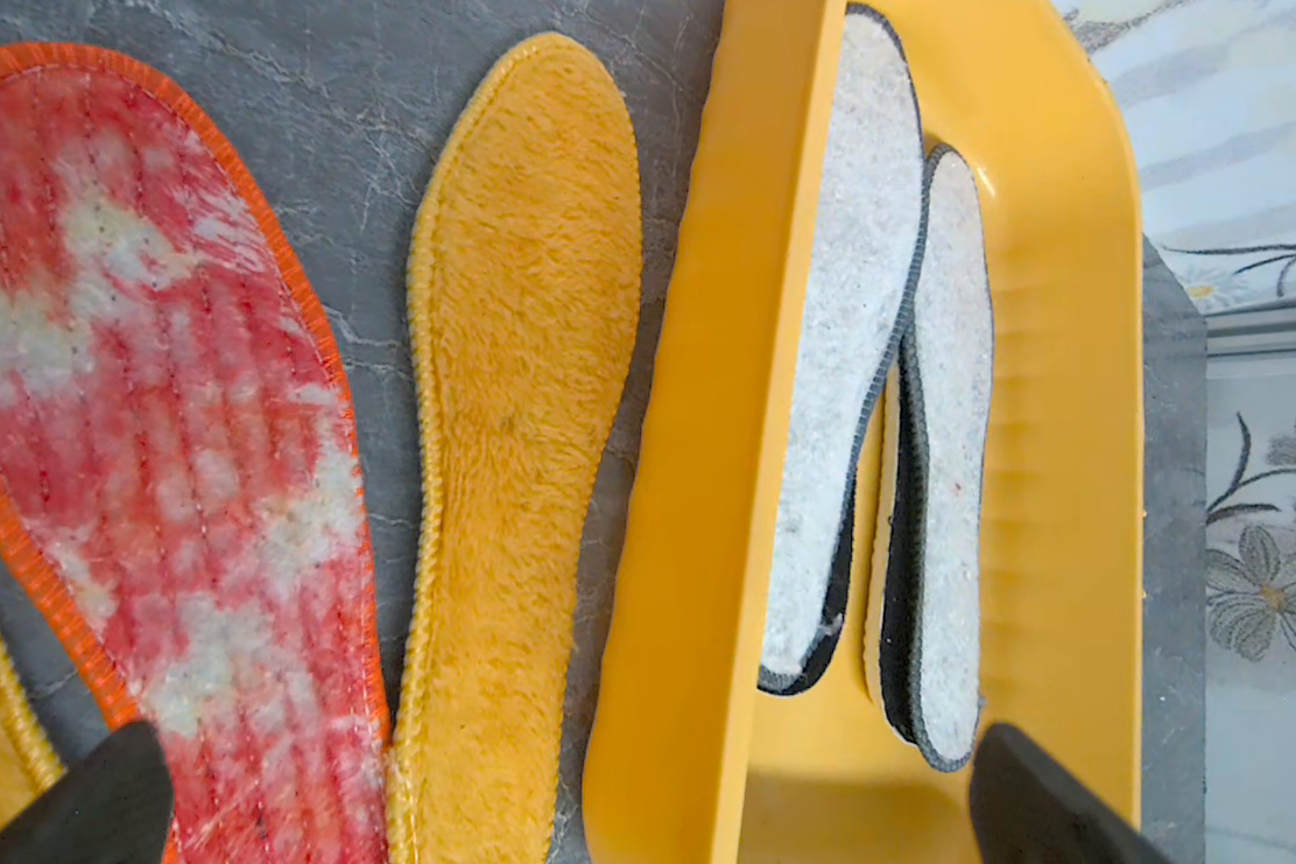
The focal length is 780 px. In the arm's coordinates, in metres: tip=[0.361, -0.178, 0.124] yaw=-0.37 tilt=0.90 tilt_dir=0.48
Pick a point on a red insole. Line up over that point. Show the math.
Red insole: pixel (142, 385)
Spot straight below the gripper: (284, 628)
Offset right in the image ~ -0.031 m
Offset up in the image ~ 0.049 m
Image right, in the arm's axes = (cos(yaw), sin(yaw)) = (cos(-0.37), sin(-0.37)) = (0.932, -0.362)
Image up, in the arm's axes = (-sin(yaw), cos(yaw)) = (0.362, 0.932)
Move = offset right * image right + offset up * image up = -0.031 * (0.932, -0.362) + 0.049 * (0.362, 0.932) = (-0.011, 0.057) m
New position = tip + move = (0.361, -0.178) + (-0.011, 0.057) = (0.350, -0.121) m
Distance to move = sqrt((-0.011)**2 + 0.057**2) = 0.058 m
Lined up before moving (within 0.02 m)? 0.058 >= 0.02, so no
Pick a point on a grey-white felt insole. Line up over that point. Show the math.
Grey-white felt insole: pixel (873, 156)
Spot straight below the gripper: (284, 628)
Offset right in the image ~ 0.212 m
Offset up in the image ~ 0.143 m
Image right, in the arm's axes = (cos(yaw), sin(yaw)) = (cos(-0.37), sin(-0.37)) = (0.932, -0.362)
Image up, in the arm's axes = (-sin(yaw), cos(yaw)) = (0.362, 0.932)
Move = offset right * image right + offset up * image up = 0.212 * (0.932, -0.362) + 0.143 * (0.362, 0.932) = (0.249, 0.057) m
New position = tip + move = (0.361, -0.178) + (0.249, 0.057) = (0.610, -0.121) m
Distance to move = sqrt(0.249**2 + 0.057**2) = 0.255 m
Lined up before moving (within 0.02 m)? 0.255 >= 0.02, so no
